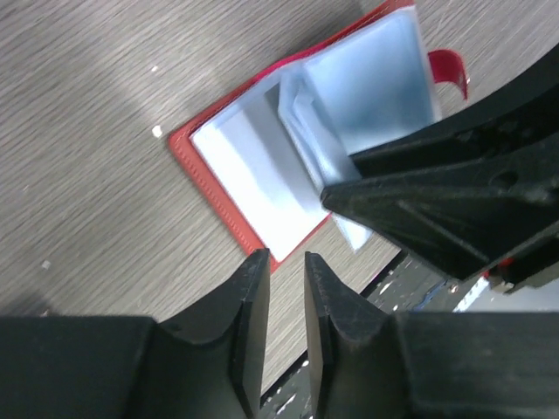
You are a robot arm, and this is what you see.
Tell me the distance from the viewpoint to the spot at (272, 213).
[1] 11.8 centimeters
[2] 22.3 centimeters
[3] 80.2 centimeters
[4] 42.3 centimeters
Answer: 2
From where the camera is, is the spot at (198, 205) the more distant one compared to the spot at (82, 30)?
[1] Yes
[2] No
Answer: 1
Which has the larger distance to the camera, the spot at (410, 140) or the spot at (460, 38)?
[1] the spot at (460, 38)
[2] the spot at (410, 140)
Answer: 1
